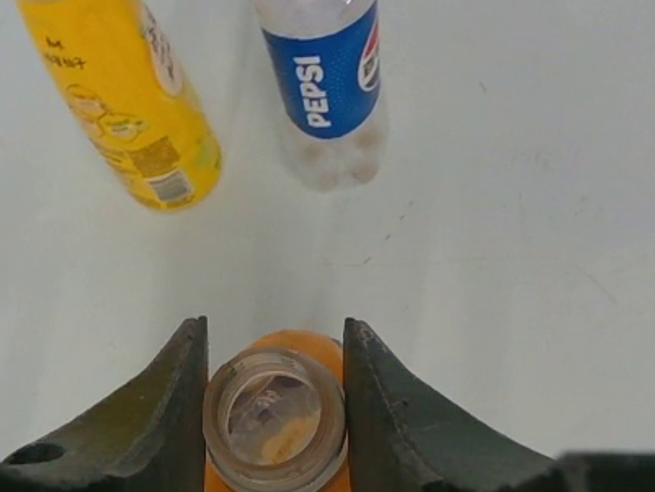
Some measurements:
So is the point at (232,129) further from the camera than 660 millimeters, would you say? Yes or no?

No

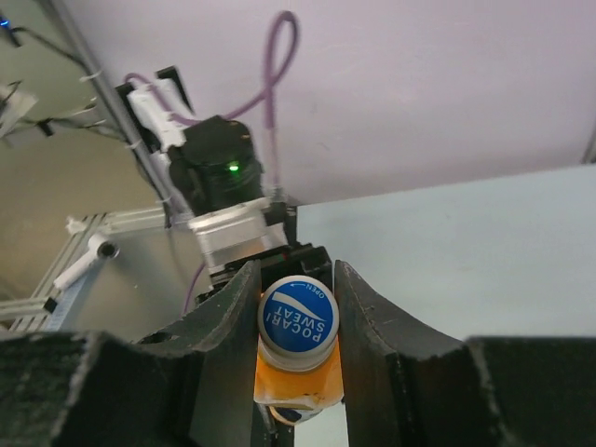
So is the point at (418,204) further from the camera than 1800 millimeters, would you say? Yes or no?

No

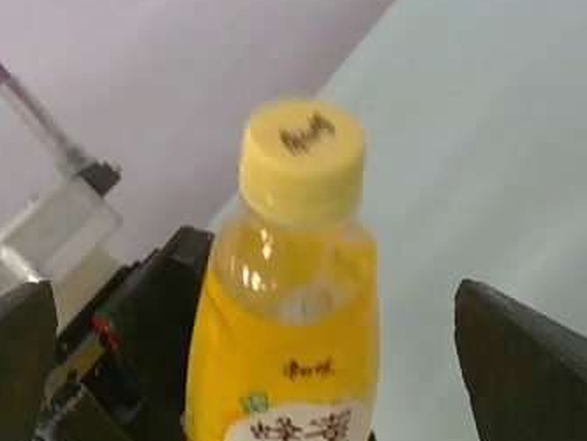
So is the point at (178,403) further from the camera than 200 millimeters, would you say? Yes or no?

Yes

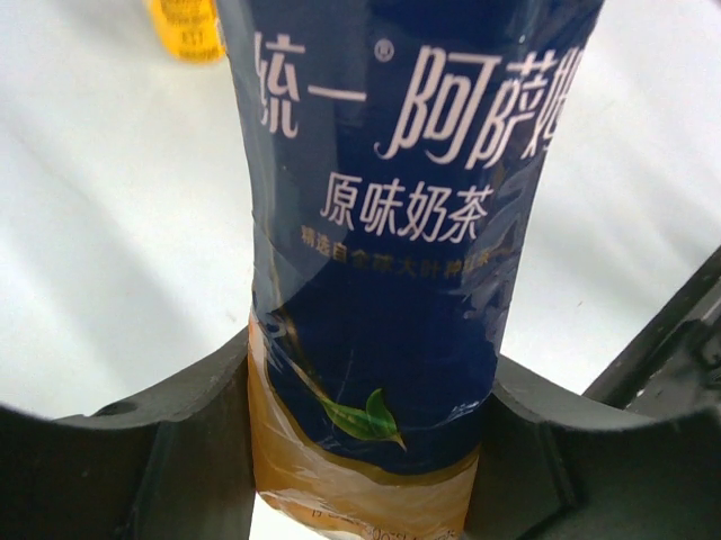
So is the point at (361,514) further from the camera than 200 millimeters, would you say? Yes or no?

No

